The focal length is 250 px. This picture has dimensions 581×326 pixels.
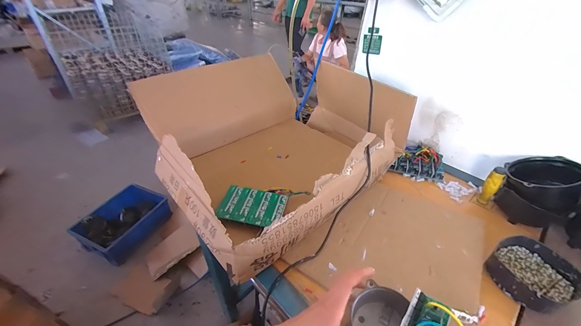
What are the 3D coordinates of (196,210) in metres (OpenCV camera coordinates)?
(-0.176, 0.090, 0.473)

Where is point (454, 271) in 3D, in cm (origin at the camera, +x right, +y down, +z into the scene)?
(31.4, 20.8, 48.3)

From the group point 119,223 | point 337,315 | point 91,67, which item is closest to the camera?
point 337,315

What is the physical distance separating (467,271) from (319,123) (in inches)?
23.47

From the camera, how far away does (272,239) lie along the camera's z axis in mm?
430

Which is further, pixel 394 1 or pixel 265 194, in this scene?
pixel 394 1

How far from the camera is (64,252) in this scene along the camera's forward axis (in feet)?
4.21

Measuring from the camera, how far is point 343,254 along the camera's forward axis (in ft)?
1.70

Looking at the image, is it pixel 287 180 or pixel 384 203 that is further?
pixel 287 180

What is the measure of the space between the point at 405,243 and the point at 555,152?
1.489 feet

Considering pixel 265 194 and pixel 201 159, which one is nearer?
pixel 265 194

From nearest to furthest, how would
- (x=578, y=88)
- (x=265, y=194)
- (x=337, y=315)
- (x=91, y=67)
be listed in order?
(x=337, y=315) → (x=265, y=194) → (x=578, y=88) → (x=91, y=67)

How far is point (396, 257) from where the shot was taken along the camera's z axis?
51.4cm

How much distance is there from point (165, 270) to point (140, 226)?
0.28 metres

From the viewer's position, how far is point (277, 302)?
0.45 metres

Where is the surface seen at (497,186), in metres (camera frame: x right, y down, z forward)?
(0.491, 0.056, 0.599)

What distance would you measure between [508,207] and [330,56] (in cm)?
240.4

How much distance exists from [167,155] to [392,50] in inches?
28.51

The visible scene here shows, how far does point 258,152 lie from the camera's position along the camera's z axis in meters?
0.70

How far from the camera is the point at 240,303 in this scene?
3.525ft

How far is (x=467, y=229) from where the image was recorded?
22.30 inches

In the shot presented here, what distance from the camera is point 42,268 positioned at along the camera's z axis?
1236mm

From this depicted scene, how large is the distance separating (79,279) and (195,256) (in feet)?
1.88
